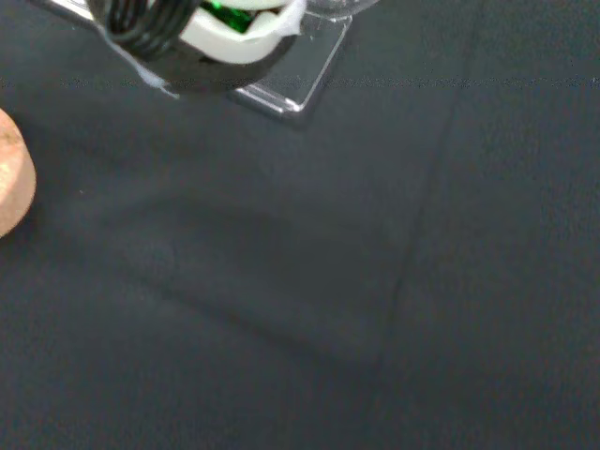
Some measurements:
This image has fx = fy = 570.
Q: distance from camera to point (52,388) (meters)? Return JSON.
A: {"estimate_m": 0.269}
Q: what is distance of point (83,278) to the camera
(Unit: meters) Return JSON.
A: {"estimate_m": 0.293}
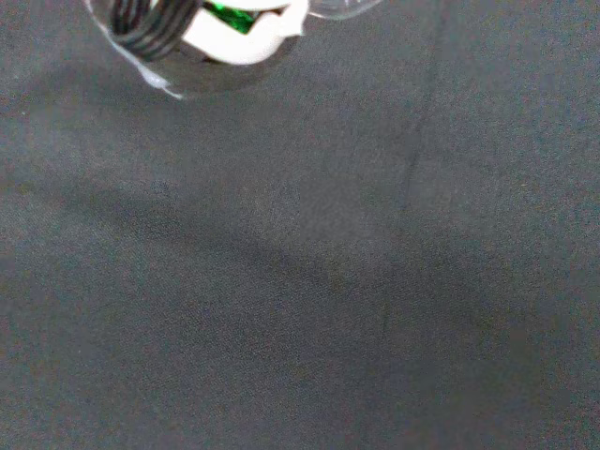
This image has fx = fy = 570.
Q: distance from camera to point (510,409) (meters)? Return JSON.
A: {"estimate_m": 0.202}
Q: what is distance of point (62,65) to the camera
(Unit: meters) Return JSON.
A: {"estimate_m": 0.226}
